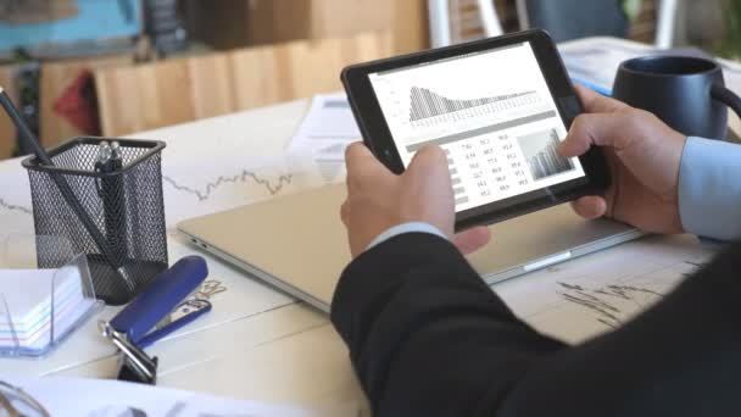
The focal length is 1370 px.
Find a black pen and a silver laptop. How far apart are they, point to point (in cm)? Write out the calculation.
Black pen: pixel (112, 199), depth: about 97.3 cm
Silver laptop: pixel (321, 243), depth: about 103.2 cm
Gap in the image plane: about 14.9 cm
Depth gap = 103.2 - 97.3 = 5.9 cm
Total distance = sqrt(gap in the image plane^2 + depth gap^2) = sqrt(14.9^2 + 5.9^2) = 16.0 cm
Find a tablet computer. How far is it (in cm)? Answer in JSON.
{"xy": [480, 123], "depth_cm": 100.5}
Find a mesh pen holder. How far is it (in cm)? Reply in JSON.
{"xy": [107, 212], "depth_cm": 97.3}
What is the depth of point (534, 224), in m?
1.048
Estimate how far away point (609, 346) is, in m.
0.722
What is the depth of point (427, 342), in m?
0.790
